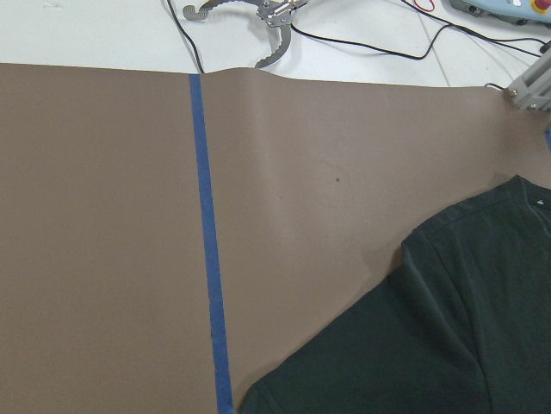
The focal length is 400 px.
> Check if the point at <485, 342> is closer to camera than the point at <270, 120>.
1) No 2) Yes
2) Yes
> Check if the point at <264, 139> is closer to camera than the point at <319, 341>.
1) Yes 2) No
2) No
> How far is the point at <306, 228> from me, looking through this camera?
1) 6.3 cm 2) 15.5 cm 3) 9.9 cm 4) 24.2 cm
4) 24.2 cm
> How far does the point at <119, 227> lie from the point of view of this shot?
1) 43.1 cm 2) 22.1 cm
2) 22.1 cm
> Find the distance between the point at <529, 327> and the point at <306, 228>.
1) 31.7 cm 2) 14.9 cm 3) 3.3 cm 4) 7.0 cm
2) 14.9 cm
